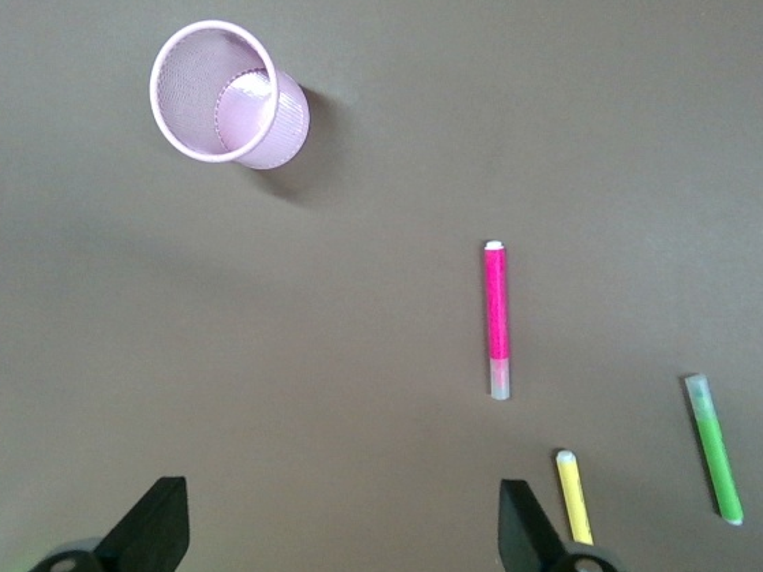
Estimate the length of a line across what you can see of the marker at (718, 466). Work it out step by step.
True size ≈ 13.2 cm
Opposite edges: (694, 374), (734, 524)
Size in pixels = √((734 - 694)² + (524 - 374)²) = 155 px
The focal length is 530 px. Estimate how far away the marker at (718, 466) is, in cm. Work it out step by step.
Depth = focal length × true size / size in pixels = 530 × 13.2 / 155 = 45.1 cm
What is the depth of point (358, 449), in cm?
48.2
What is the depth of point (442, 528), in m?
0.48
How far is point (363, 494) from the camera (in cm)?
48.9
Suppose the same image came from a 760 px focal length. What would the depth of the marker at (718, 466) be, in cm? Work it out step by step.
Depth = focal length × true size / size in pixels = 760 × 13.2 / 155 = 64.7 cm
